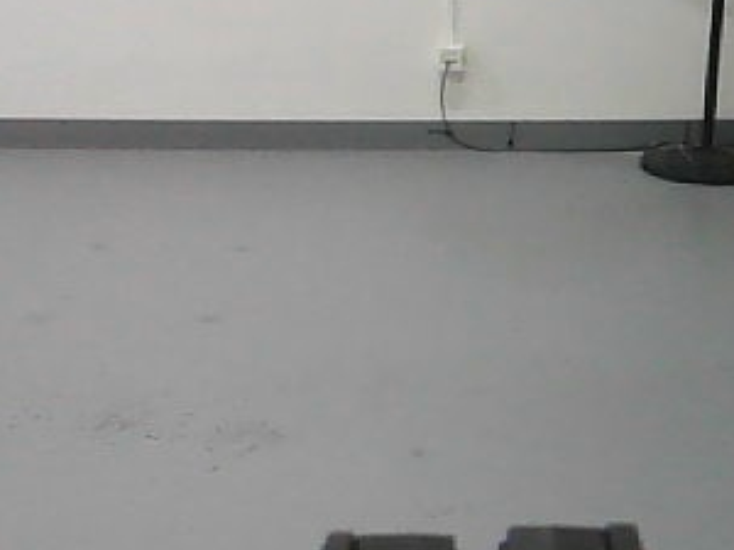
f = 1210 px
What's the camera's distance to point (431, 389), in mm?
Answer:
Approx. 2226 mm
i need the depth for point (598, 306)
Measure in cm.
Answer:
Approx. 258.9 cm
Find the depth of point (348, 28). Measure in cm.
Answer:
Approx. 369.2 cm
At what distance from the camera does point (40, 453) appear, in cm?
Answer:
Approx. 202.7 cm
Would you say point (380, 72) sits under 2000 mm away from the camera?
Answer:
No
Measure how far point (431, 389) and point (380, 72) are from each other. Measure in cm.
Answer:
Approx. 172.9 cm
